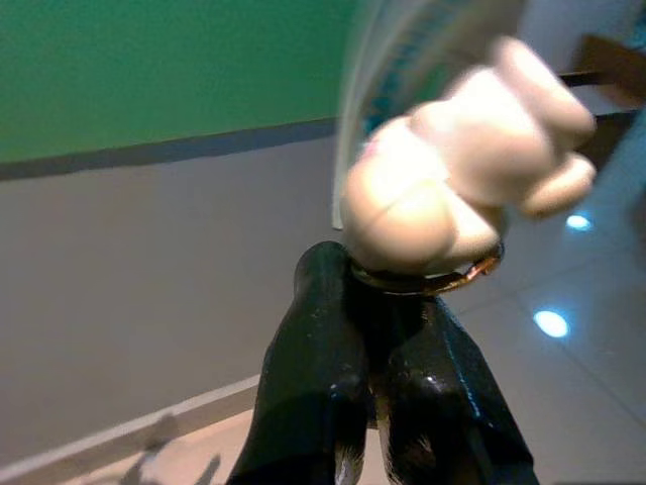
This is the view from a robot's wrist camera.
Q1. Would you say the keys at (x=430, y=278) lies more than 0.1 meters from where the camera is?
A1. No.

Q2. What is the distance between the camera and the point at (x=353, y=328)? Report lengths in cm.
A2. 6.5 centimeters.

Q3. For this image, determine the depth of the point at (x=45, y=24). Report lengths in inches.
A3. 11.6 inches.

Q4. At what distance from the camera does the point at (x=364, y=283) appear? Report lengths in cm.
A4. 7.0 centimeters.

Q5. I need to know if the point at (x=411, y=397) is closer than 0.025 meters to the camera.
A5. No.

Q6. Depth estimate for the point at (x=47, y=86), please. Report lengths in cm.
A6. 32.0 centimeters.

